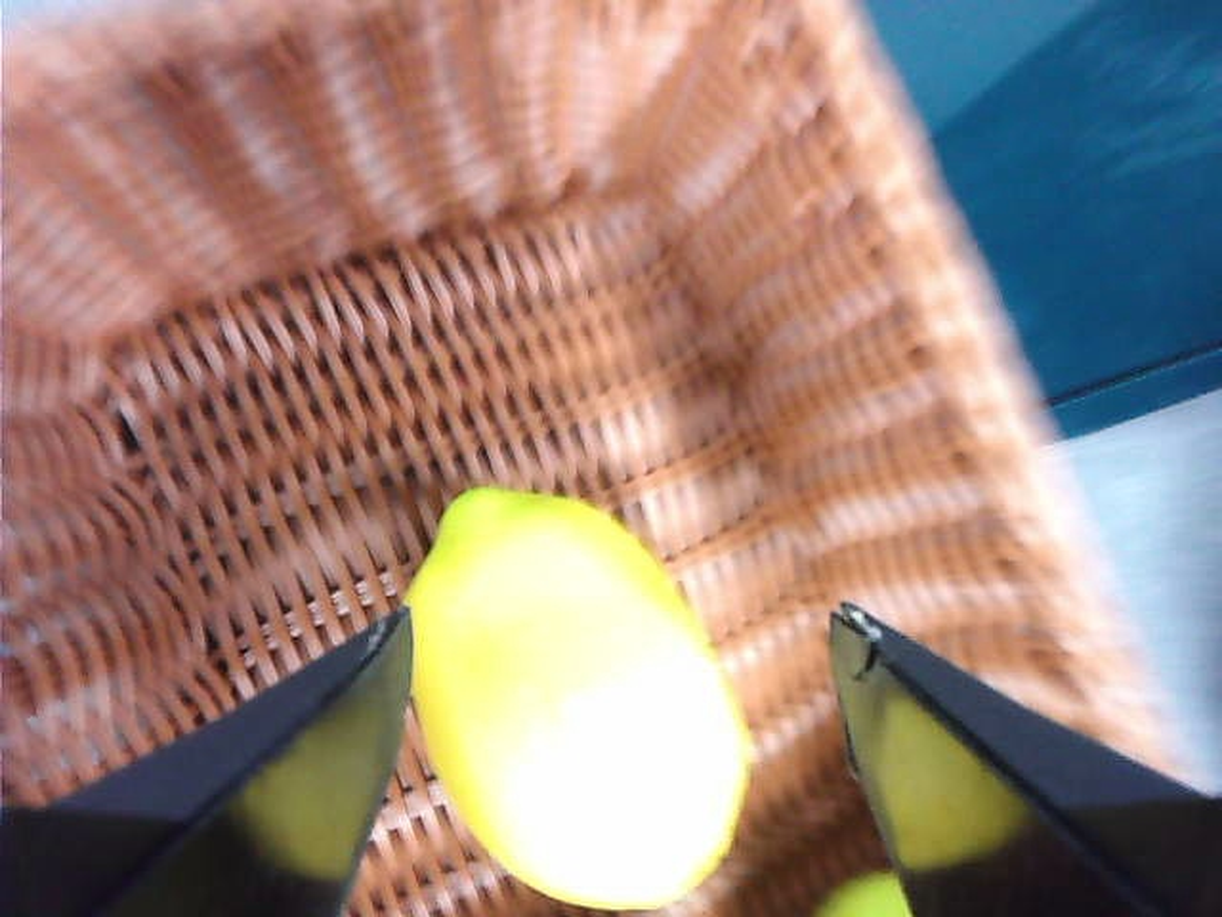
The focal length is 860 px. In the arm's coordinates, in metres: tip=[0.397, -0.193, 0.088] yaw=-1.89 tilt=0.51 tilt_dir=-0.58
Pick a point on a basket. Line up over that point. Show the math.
Basket: at (631, 383)
Spot straight below the gripper: (583, 615)
Offset right in the image ≈ 0.012 m
Offset up in the image ≈ 0.056 m
Image right, in the arm's axes = (cos(yaw), sin(yaw)) = (cos(-1.89), sin(-1.89)) = (-0.314, -0.949)
Image up, in the arm's axes = (-sin(yaw), cos(yaw)) = (0.949, -0.314)
Move = offset right × image right + offset up × image up = 0.012 × (-0.314, -0.949) + 0.056 × (0.949, -0.314) = (0.049, -0.029) m
Goal = tip + move = (0.397, -0.193) + (0.049, -0.029) = (0.446, -0.222) m
Distance to move = √(0.049² + (-0.029)²) = 0.057 m
Lined up to begin with (within 0.02 m)? 0.057 ≥ 0.02, so no
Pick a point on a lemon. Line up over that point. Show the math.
Lemon: at (575, 709)
Spot straight below the gripper: (583, 615)
Offset right in the image ≈ -0.010 m
Offset up in the image ≈ -0.005 m
Image right, in the arm's axes = (cos(yaw), sin(yaw)) = (cos(-1.89), sin(-1.89)) = (-0.314, -0.949)
Image up, in the arm's axes = (-sin(yaw), cos(yaw)) = (0.949, -0.314)
Move = offset right × image right + offset up × image up = -0.010 × (-0.314, -0.949) + (-0.005) × (0.949, -0.314) = (-0.002, 0.011) m
Goal = tip + move = (0.397, -0.193) + (-0.002, 0.011) = (0.395, -0.182) m
Distance to move = √((-0.002)² + 0.011²) = 0.011 m
Lined up to begin with (within 0.02 m)? 0.011 < 0.02, so yes
